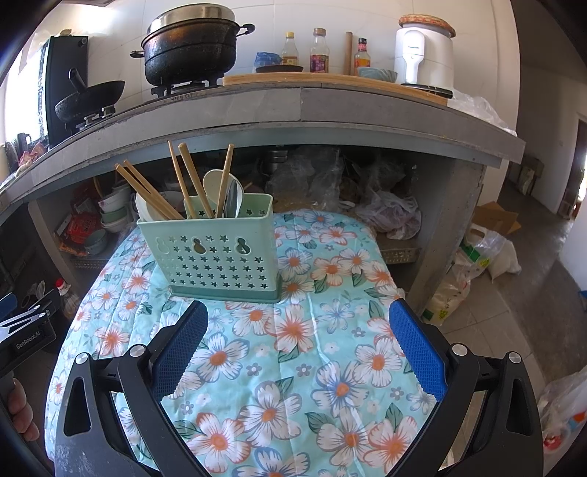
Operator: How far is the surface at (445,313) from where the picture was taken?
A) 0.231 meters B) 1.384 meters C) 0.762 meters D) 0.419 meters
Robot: C)
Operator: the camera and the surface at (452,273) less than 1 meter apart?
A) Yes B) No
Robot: A)
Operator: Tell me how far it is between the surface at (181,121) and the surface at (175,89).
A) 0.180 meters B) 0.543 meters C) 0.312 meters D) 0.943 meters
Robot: C)
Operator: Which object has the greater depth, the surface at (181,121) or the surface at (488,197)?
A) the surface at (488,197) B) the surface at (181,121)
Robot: A)
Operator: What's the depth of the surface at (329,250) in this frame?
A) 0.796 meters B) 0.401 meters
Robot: B)
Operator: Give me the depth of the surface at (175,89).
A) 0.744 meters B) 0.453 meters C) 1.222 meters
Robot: B)
